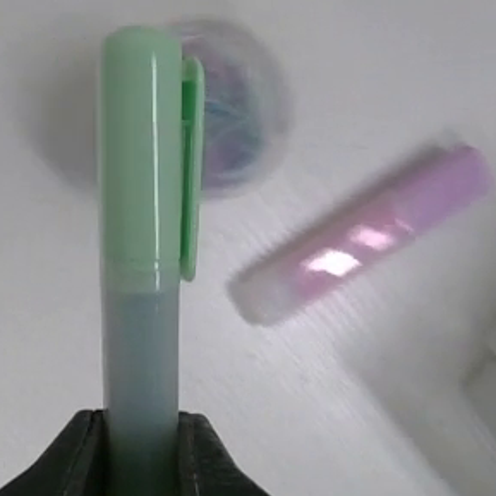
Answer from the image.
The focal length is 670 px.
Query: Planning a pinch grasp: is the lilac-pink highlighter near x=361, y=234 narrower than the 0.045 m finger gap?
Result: Yep.
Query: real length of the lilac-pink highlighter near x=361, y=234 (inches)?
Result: 4.8
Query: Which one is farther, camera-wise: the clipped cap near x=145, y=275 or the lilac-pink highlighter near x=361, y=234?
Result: lilac-pink highlighter
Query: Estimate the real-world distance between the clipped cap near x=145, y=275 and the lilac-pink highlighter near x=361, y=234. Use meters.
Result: 0.184
